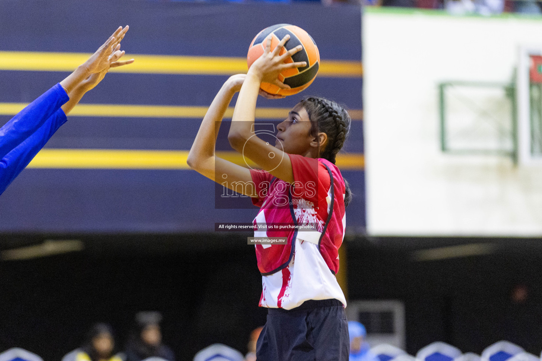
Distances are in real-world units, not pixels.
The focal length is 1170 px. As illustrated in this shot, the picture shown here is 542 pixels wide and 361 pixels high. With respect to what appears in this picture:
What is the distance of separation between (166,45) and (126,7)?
0.73m

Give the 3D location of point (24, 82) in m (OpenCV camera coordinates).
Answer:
(-3.13, -1.24, 14.82)

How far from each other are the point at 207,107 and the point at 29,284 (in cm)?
894

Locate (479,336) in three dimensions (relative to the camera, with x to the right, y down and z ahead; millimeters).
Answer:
(4239, 3173, 23855)

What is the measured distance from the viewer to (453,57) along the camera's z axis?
16.1 m

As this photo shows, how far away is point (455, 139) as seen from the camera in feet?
52.2

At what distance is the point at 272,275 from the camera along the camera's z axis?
511 centimetres

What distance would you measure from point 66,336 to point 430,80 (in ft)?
32.5

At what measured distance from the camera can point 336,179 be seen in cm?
518

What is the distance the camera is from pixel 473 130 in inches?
629

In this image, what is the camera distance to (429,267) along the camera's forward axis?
80.6ft

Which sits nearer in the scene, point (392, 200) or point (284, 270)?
point (284, 270)

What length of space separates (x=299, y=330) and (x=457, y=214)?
11.2 meters

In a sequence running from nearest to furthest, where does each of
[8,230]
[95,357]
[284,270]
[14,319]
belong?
[284,270] → [8,230] → [95,357] → [14,319]

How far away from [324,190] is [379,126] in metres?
10.8

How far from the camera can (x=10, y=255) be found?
71.5 ft

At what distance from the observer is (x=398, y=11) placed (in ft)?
53.0

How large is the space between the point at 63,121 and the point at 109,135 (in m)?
8.96

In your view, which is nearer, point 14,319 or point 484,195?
point 484,195

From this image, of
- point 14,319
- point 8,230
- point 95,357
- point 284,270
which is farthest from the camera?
point 14,319

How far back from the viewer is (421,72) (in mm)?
16042

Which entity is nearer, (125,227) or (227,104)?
(227,104)

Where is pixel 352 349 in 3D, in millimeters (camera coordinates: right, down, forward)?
(914, 1884, 13063)
